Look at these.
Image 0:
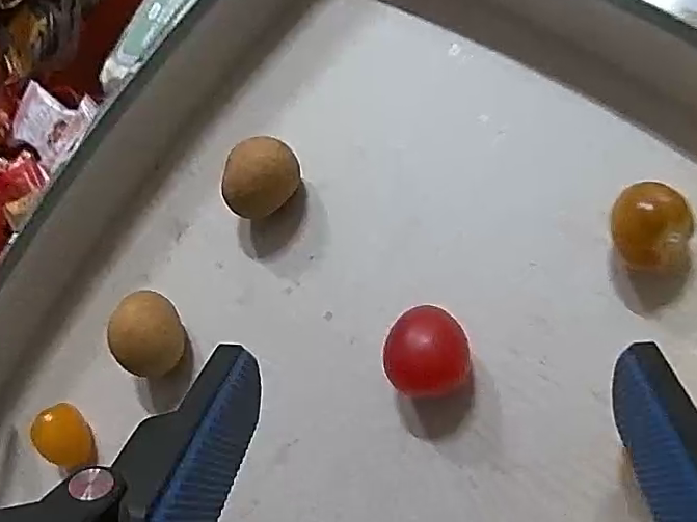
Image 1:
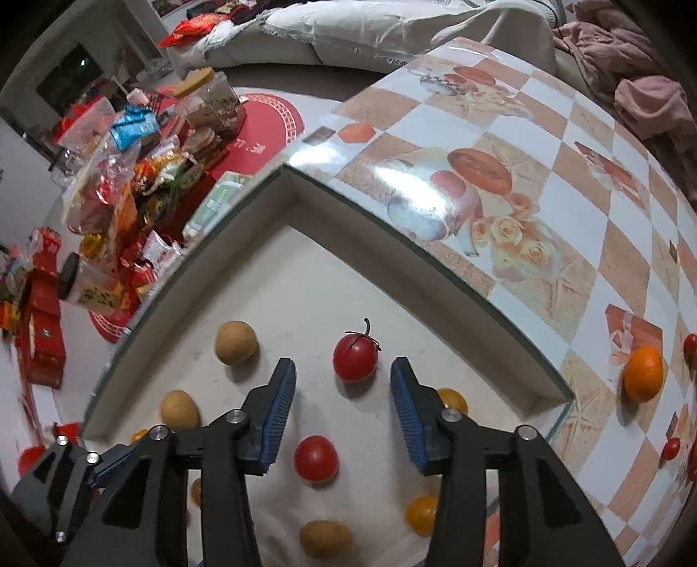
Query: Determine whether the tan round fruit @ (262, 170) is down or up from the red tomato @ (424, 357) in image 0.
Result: up
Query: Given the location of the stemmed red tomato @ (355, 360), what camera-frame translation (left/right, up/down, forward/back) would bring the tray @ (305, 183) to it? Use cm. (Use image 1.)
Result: 2.8 right, then 9.7 down, then 2.6 back
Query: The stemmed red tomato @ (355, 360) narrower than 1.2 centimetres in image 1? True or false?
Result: false
